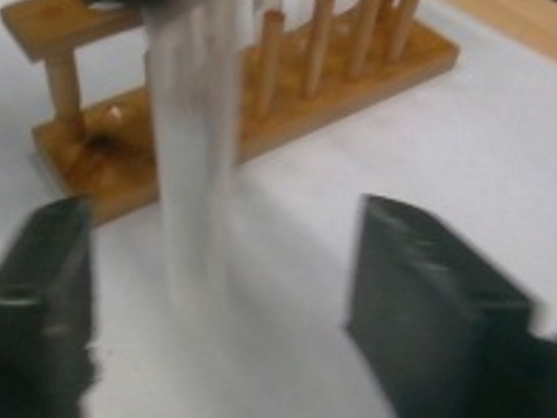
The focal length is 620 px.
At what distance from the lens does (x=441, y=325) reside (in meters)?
0.081

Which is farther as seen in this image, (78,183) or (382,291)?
(78,183)

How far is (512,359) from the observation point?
77 mm

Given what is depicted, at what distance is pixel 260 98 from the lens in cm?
31.1

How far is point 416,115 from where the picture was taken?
0.359 meters

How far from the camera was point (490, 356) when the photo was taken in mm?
76

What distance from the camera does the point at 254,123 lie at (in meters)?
0.317

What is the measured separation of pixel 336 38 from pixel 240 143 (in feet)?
0.349

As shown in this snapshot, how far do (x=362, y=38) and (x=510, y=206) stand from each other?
10.9 cm

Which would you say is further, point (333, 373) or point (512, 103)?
point (512, 103)

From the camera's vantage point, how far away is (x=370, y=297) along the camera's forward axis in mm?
98

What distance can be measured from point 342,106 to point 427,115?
0.050 metres

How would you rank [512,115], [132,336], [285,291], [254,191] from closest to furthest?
[132,336] < [285,291] < [254,191] < [512,115]

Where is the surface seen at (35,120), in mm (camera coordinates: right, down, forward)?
(-135, -50, 328)

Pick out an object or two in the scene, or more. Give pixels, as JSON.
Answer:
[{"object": "blurred tube", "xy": [197, 140]}, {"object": "wooden tube rack", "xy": [245, 55]}]

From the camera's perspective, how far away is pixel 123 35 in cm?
38.7

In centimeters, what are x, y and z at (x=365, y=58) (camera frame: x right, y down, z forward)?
(4.6, -8.4, 36.1)

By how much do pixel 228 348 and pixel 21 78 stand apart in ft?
0.711
